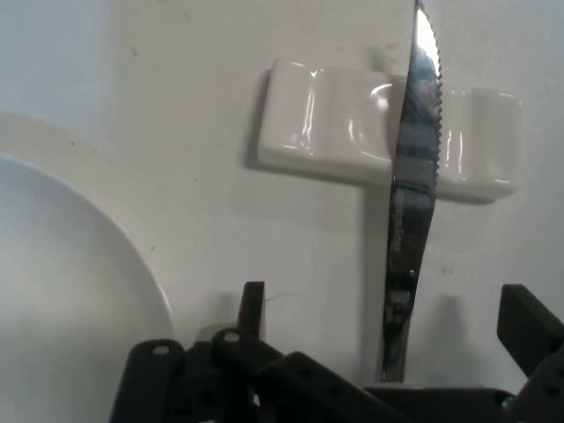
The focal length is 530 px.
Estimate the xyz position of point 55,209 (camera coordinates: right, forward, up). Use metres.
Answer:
(-0.086, 0.203, 0.001)

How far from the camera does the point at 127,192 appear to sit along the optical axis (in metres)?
0.221

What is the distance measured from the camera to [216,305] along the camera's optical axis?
21.8 cm

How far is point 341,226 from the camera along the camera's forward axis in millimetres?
224

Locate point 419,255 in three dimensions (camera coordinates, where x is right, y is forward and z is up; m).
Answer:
(0.055, 0.215, -0.018)

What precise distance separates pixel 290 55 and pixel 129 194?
90 mm

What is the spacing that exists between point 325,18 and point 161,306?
0.140m

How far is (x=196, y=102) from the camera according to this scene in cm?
22.7

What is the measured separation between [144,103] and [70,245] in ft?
0.216

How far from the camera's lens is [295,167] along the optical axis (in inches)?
8.64

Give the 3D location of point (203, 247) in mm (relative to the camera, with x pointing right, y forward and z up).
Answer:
(-33, 220, -15)

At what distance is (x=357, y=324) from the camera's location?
22.0 centimetres

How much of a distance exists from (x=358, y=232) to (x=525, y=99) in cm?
9.4

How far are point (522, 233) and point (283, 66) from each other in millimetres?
122

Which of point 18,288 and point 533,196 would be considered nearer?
point 18,288

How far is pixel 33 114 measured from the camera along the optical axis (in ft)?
0.731

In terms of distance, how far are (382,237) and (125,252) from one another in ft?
0.341

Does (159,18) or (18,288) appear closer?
(18,288)

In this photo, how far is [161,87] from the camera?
8.93 inches

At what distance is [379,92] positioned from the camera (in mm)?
214
